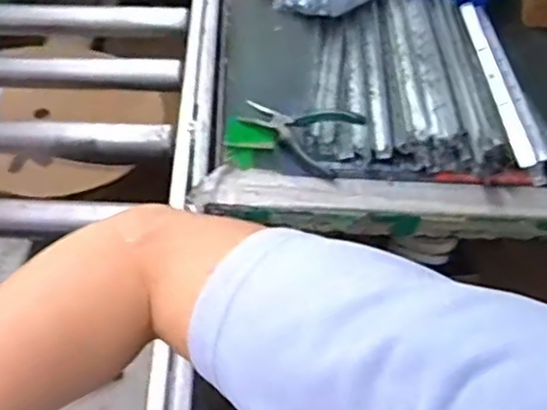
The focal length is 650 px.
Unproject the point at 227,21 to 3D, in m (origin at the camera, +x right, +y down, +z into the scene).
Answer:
(-0.073, -0.283, 0.997)

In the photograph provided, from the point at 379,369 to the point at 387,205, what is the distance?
21.47 inches

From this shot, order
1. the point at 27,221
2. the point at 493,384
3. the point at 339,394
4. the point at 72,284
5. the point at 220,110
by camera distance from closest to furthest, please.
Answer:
the point at 493,384 → the point at 339,394 → the point at 72,284 → the point at 27,221 → the point at 220,110

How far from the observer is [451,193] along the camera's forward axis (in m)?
0.787

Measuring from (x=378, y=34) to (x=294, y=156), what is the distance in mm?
263

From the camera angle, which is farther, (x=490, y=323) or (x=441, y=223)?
(x=441, y=223)

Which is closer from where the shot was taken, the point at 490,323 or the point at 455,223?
the point at 490,323

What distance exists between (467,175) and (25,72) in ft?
2.211

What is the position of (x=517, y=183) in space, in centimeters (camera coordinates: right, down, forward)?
(28.7, -2.7, 81.5)

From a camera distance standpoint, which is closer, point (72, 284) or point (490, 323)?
point (490, 323)

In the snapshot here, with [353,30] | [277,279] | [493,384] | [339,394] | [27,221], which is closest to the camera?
[493,384]

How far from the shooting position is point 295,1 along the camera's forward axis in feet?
3.277

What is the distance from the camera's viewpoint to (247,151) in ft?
2.604

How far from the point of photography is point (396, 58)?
0.893 metres

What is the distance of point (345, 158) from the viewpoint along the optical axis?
794 millimetres

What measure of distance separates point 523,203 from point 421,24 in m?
0.301

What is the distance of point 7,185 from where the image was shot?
103.5 centimetres

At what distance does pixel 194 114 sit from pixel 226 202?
7.49 inches

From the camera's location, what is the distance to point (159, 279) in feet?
0.988

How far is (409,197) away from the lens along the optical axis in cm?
77.3

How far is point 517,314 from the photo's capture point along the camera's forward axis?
22.8 centimetres

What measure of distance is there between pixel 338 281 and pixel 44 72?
0.869 m

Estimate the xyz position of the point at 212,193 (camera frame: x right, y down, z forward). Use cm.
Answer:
(-7.2, -1.3, 74.3)
